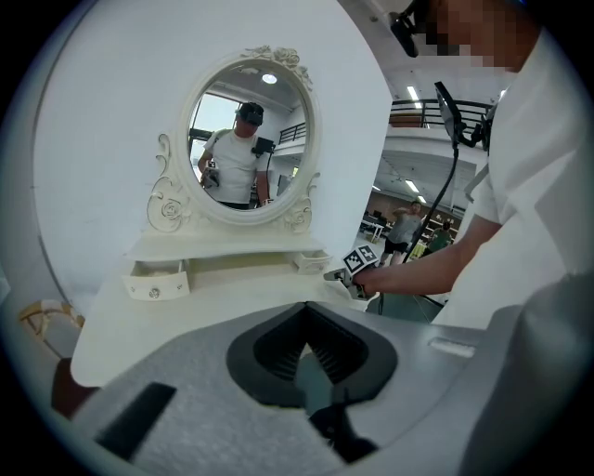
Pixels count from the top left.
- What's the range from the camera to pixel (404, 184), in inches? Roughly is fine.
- Roughly 171 inches
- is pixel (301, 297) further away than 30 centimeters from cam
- Yes
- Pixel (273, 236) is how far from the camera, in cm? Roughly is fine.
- Roughly 61 centimeters
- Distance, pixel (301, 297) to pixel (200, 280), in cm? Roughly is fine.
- Roughly 33 centimeters
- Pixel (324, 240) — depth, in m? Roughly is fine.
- Roughly 0.87 meters
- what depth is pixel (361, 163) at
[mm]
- Roughly 817 millimeters
